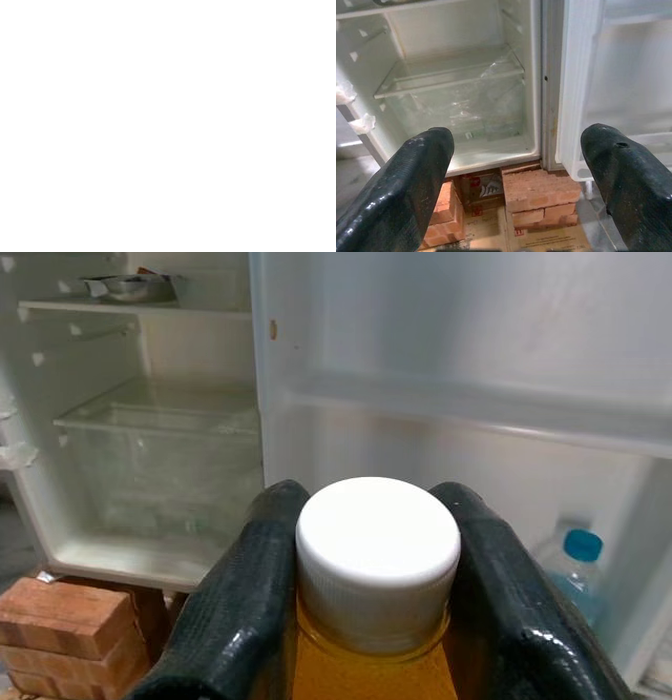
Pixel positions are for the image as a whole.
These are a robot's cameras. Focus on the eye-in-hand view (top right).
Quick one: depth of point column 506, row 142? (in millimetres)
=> 672
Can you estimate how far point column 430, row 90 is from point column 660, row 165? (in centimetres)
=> 55.0
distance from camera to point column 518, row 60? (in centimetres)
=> 58.8
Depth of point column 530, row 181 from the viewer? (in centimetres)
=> 61.2
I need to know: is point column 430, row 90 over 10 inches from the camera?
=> Yes
